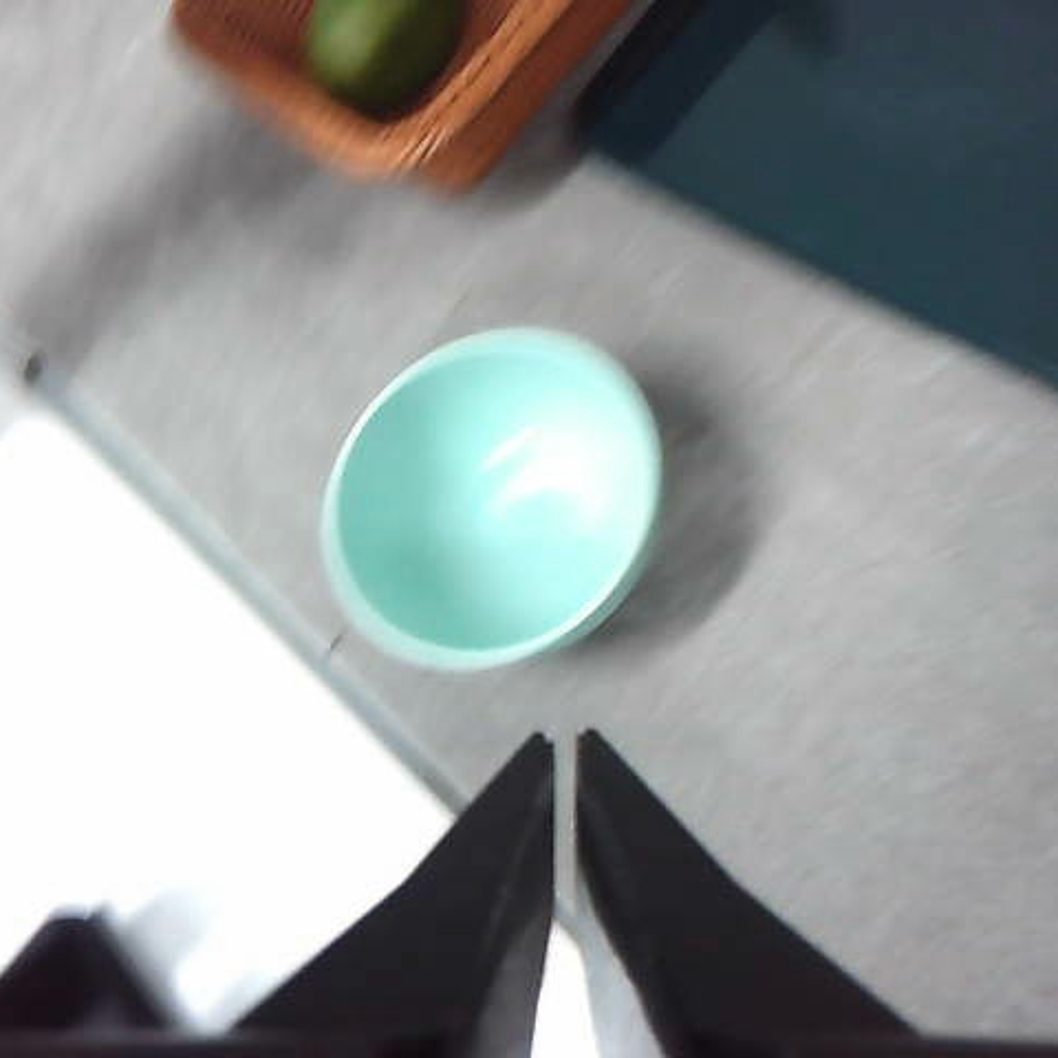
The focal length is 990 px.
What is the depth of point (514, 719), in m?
0.36
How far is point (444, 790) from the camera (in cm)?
36.8
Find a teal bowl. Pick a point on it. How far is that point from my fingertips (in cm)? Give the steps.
Where the fingertips would meet: pixel (567, 764), depth ~ 12.3 cm
Teal bowl: pixel (490, 512), depth ~ 38.7 cm
Ahead = object depth - fingertip depth = 38.7 - 12.3 = 26.4 cm
Right of the fingertips ~ -2.8 cm
Down from the fingertips ~ -3.5 cm
Straight-line distance = sqrt(ahead**2 + right**2 + down**2) = sqrt(26.4**2 + (-2.8)**2 + (-3.5)**2) = 26.8 cm
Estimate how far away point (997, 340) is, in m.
0.34
